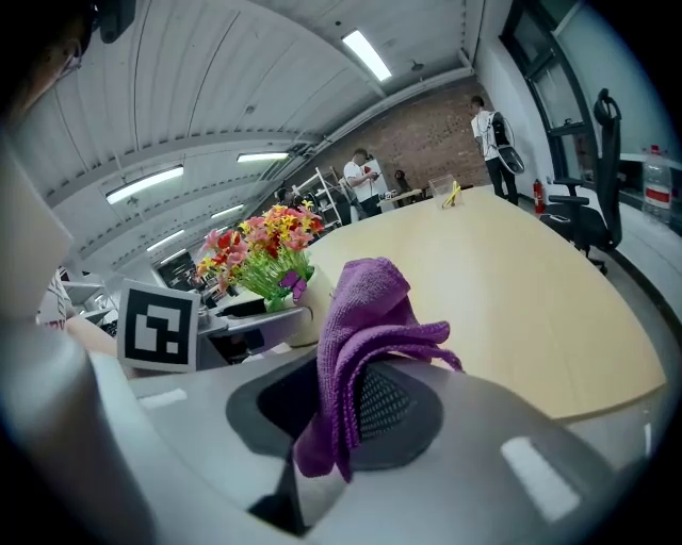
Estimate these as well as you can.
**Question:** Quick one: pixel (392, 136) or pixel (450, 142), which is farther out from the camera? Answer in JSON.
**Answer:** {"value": "pixel (392, 136)"}

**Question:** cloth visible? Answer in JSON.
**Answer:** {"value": true}

